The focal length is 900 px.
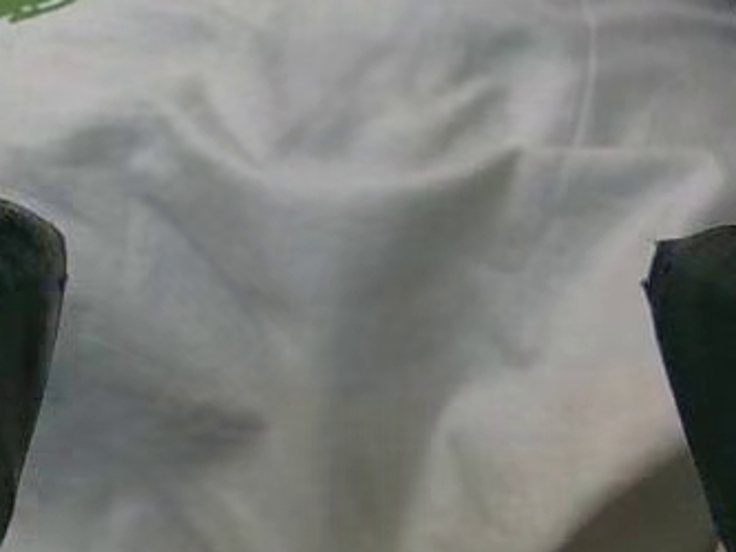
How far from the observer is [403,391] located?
0.217m

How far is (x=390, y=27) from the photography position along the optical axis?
24.4cm

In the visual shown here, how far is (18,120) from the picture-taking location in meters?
0.218

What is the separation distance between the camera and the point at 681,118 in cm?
25.1

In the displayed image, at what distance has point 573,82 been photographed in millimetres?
245

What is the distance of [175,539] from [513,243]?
115mm

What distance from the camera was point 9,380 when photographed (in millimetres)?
83

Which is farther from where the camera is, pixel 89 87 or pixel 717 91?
pixel 717 91

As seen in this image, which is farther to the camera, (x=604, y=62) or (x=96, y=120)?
(x=604, y=62)

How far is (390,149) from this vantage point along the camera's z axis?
0.224m

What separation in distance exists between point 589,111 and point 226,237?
10.2 cm

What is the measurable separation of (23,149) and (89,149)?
1.7 cm

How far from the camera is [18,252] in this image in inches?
3.37

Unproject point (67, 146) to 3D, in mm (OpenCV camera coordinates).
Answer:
(-74, -32, 214)

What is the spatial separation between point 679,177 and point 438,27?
7.5cm

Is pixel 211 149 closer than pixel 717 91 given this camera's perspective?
Yes

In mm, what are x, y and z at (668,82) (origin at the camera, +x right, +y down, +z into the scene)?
(86, -56, 262)

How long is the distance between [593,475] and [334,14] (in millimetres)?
135

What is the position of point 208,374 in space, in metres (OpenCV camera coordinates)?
(-0.039, 0.024, 0.218)

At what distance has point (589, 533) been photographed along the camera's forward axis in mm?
201
